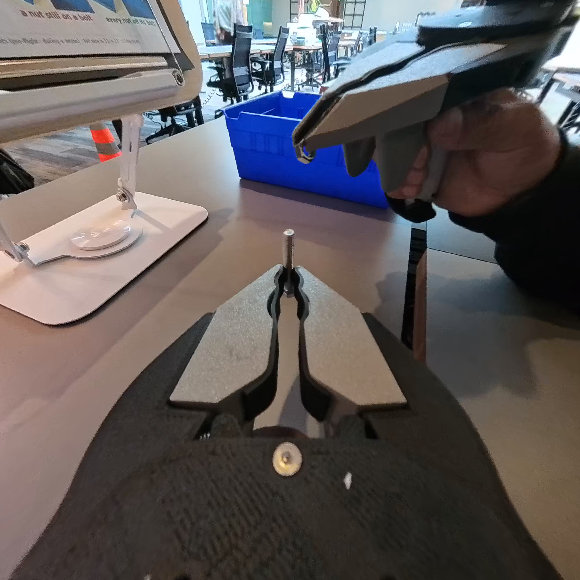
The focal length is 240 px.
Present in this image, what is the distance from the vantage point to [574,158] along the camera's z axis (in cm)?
16.2

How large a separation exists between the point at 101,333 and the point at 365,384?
0.765 ft

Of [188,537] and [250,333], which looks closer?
[188,537]

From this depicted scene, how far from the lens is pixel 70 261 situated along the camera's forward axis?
0.882ft

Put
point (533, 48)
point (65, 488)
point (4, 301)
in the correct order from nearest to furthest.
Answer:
point (533, 48)
point (65, 488)
point (4, 301)

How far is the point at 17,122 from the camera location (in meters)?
0.148

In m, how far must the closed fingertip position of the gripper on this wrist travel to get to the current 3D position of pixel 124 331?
0.164

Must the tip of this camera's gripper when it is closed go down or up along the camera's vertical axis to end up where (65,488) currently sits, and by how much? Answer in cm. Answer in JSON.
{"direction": "down", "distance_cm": 12.9}

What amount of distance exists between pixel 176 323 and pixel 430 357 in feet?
0.732

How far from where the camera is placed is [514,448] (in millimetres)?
159

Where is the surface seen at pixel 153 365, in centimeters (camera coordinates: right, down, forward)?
(-4.2, 2.3, 7.4)

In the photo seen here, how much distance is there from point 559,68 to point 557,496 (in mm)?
4616

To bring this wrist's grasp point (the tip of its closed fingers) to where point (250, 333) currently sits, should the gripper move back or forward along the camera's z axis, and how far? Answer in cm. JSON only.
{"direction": "back", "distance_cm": 6.7}

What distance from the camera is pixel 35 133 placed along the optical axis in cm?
16.5

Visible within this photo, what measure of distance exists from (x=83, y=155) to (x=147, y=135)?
78.7 cm

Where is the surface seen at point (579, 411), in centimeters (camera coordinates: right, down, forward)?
(20.9, 8.8, 17.6)

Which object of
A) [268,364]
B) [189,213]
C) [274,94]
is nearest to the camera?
[268,364]

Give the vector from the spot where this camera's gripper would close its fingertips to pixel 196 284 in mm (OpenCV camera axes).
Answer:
(-98, 9, 103)

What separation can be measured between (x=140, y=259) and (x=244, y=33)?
403.3cm

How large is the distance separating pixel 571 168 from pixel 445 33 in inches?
4.83

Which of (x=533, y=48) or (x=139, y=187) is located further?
(x=139, y=187)

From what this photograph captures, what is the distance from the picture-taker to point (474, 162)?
172 millimetres

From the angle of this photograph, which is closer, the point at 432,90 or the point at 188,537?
the point at 188,537

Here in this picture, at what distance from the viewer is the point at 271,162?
39.4 centimetres

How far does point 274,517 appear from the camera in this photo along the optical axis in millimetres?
42

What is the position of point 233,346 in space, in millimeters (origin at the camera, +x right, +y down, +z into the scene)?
(-19, 19, 81)

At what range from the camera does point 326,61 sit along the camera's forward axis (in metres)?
2.647
